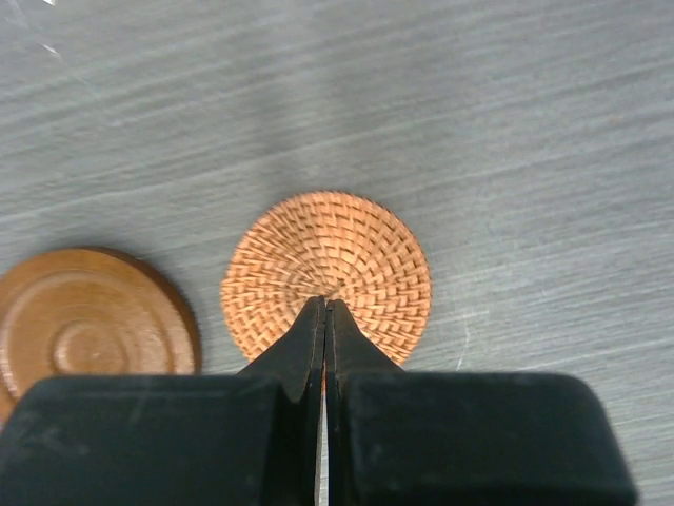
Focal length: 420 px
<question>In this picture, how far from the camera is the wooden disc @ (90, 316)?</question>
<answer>19.7 cm</answer>
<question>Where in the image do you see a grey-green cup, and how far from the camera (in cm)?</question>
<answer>grey-green cup not found</answer>
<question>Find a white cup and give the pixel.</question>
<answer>not visible</answer>
